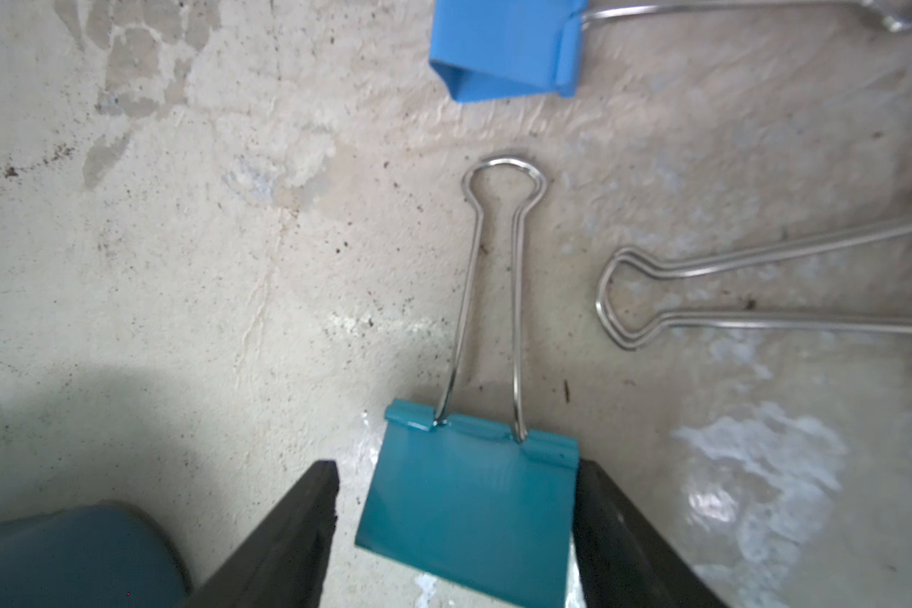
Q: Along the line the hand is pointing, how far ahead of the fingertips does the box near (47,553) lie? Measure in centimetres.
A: ~0.9 centimetres
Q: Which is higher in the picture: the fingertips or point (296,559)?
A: the fingertips
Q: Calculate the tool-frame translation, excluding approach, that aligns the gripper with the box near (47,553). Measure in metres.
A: 0.139 metres left, 0.047 metres down
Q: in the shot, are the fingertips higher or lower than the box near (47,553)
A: higher
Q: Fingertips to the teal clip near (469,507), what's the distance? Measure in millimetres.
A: ~8 millimetres
